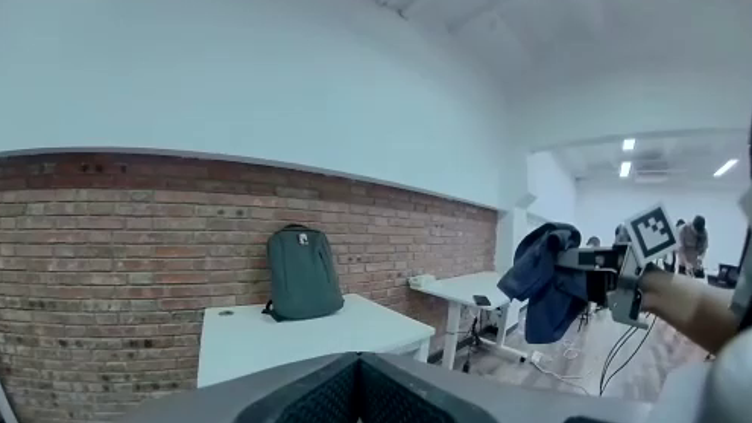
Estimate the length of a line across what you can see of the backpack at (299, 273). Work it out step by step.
Actual size ≈ 27.4 cm
Endpoints: (271, 273), (336, 273)
Size in pixels = 336 - 271 = 65 px
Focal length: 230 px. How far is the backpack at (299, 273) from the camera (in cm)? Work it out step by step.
Distance from the camera = focal length × actual size / size in pixels = 230 × 27.4 / 65 = 97.0 cm
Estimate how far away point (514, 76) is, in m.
2.04
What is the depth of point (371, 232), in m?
1.38
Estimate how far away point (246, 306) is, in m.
0.99
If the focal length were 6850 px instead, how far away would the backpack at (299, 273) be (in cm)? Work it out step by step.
Distance from the camera = focal length × actual size / size in pixels = 6850 × 27.4 / 65 = 2887.5 cm
